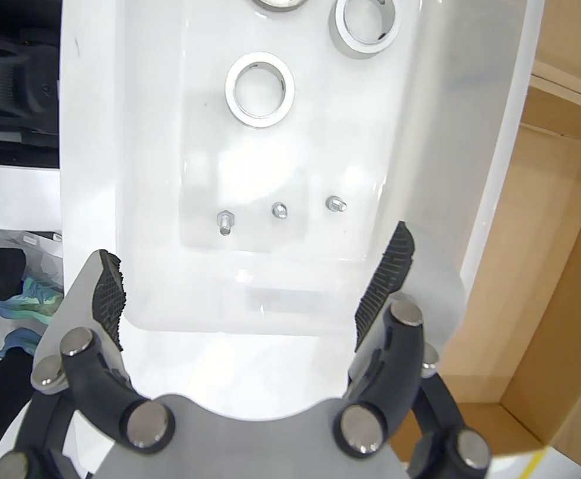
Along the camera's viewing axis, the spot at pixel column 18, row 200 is four hundred sixty-four millimetres out.
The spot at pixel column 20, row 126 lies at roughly four hundred eighty-nine millimetres from the camera.
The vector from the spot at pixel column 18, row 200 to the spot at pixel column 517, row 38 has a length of seven hundred eleven millimetres.
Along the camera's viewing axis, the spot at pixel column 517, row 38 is one hundred forty millimetres out.
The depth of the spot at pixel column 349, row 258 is two hundred sixty-one millimetres.
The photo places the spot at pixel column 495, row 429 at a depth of three hundred nineteen millimetres.
